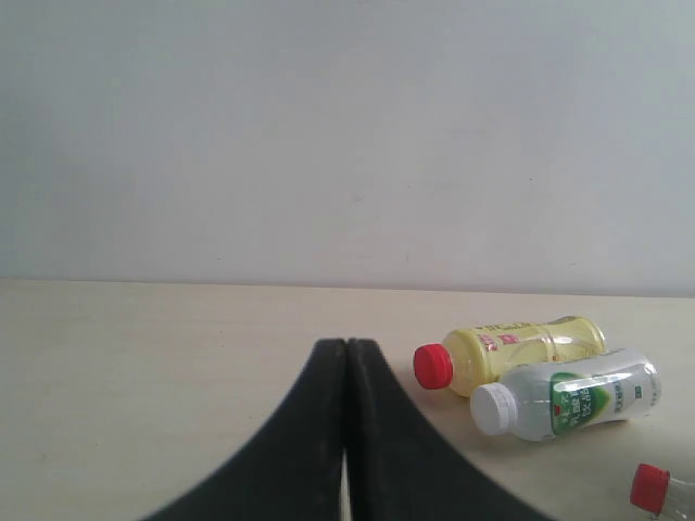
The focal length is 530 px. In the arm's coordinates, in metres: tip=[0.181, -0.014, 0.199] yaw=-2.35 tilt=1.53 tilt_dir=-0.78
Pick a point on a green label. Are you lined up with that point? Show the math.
Green label: pixel (578, 401)
Where the gripper would land if it went straight down: below the image
Gap right in the image ≈ 0.209 m
Gap up in the image ≈ 0.261 m
Image right, in the arm's axes = (cos(yaw), sin(yaw)) = (cos(-2.35), sin(-2.35)) = (-0.703, -0.711)
Image up, in the arm's axes = (-sin(yaw), cos(yaw)) = (0.711, -0.703)
Move = gap right × image right + gap up × image up = 0.209 × (-0.703, -0.711) + 0.261 × (0.711, -0.703) = (0.039, -0.332) m
Goal = tip + move = (0.181, -0.014) + (0.039, -0.332) = (0.220, -0.346) m
Distance to move = √(0.039² + (-0.332)²) = 0.334 m
Lined up (within 0.02 m)? 0.334 ≥ 0.02, so no
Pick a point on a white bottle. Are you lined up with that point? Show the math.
White bottle: pixel (539, 402)
Where the gripper would land if it went straight down: below the image
Gap right in the image ≈ 0.173 m
Gap up in the image ≈ 0.253 m
Image right, in the arm's axes = (cos(yaw), sin(yaw)) = (cos(-2.35), sin(-2.35)) = (-0.703, -0.711)
Image up, in the arm's axes = (-sin(yaw), cos(yaw)) = (0.711, -0.703)
Move = gap right × image right + gap up × image up = 0.173 × (-0.703, -0.711) + 0.253 × (0.711, -0.703) = (0.058, -0.301) m
Goal = tip + move = (0.181, -0.014) + (0.058, -0.301) = (0.239, -0.315) m
Distance to move = √(0.058² + (-0.301)²) = 0.307 m
Lined up (within 0.02 m)? 0.307 ≥ 0.02, so no
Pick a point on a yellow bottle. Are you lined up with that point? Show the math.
Yellow bottle: pixel (474, 355)
Where the gripper would land if it went straight down: below the image
Gap right in the image ≈ 0.133 m
Gap up in the image ≈ 0.312 m
Image right, in the arm's axes = (cos(yaw), sin(yaw)) = (cos(-2.35), sin(-2.35)) = (-0.703, -0.711)
Image up, in the arm's axes = (-sin(yaw), cos(yaw)) = (0.711, -0.703)
Move = gap right × image right + gap up × image up = 0.133 × (-0.703, -0.711) + 0.312 × (0.711, -0.703) = (0.128, -0.314) m
Goal = tip + move = (0.181, -0.014) + (0.128, -0.314) = (0.309, -0.328) m
Distance to move = √(0.128² + (-0.314)²) = 0.339 m
Lined up (within 0.02 m)? 0.339 ≥ 0.02, so no
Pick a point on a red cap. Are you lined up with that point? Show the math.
Red cap: pixel (432, 366)
Where the gripper would land if it went straight down: below the image
Gap right in the image ≈ 0.097 m
Gap up in the image ≈ 0.308 m
Image right, in the arm's axes = (cos(yaw), sin(yaw)) = (cos(-2.35), sin(-2.35)) = (-0.703, -0.711)
Image up, in the arm's axes = (-sin(yaw), cos(yaw)) = (0.711, -0.703)
Move = gap right × image right + gap up × image up = 0.097 × (-0.703, -0.711) + 0.308 × (0.711, -0.703) = (0.151, -0.285) m
Goal = tip + move = (0.181, -0.014) + (0.151, -0.285) = (0.332, -0.299) m
Distance to move = √(0.151² + (-0.285)²) = 0.323 m
Lined up (within 0.02 m)? 0.323 ≥ 0.02, so no
